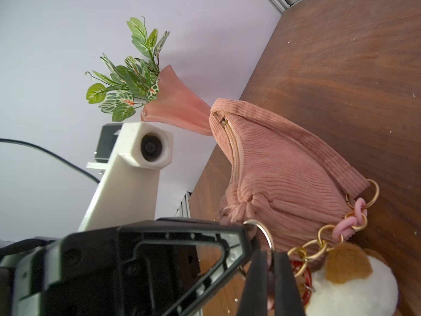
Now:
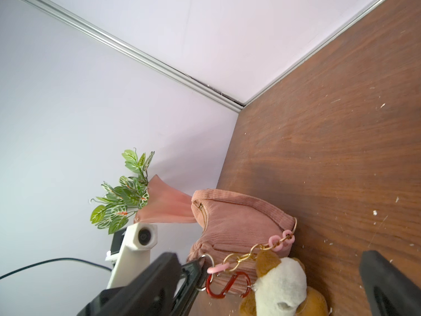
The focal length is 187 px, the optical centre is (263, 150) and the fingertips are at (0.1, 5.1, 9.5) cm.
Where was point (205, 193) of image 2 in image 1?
[233, 106]
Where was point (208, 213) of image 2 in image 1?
[238, 135]
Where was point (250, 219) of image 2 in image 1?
[305, 161]
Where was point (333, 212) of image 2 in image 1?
out of view
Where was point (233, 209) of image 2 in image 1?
[273, 139]
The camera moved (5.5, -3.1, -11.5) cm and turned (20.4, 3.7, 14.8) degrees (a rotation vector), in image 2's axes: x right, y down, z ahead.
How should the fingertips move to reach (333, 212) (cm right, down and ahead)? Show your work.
Same point in image 1: out of view, so can't triangulate
Depth: about 25.8 cm
Right of the camera: about 9.6 cm
Down from the camera: about 7.9 cm
From the fingertips = (right, down, depth) - fingertips = (9.6, 7.9, 25.8) - (0.1, 5.1, 9.5) = (9.5, 2.8, 16.3) cm
Between the fingers? no
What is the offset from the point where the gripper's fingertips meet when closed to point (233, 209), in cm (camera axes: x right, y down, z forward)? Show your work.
Same point in image 1: (273, 139)
Lens distortion: small
With the camera's turn undone = (273, 139) rotated by (-20.4, -3.7, -14.8) degrees = (267, 206)
Disparity in x = 267 - 233 = 34 px
Pixels from centre = 267 - 263 = 4 px
Depth = (focal length * move right - pixels from centre * move ahead) / disparity = (187 * 5.5 - 4 * (-11.5)) / 34 = (1028.5 - (-46)) / 34 = 1074.5 / 34 = 31.6 cm
Right of the camera: about -5.1 cm
Down from the camera: about 9.4 cm
From the fingertips = (right, down, depth) - fingertips = (-5.1, 9.4, 31.6) - (0.1, 5.1, 9.5) = (-5.2, 4.3, 22.1) cm
Between the fingers? no
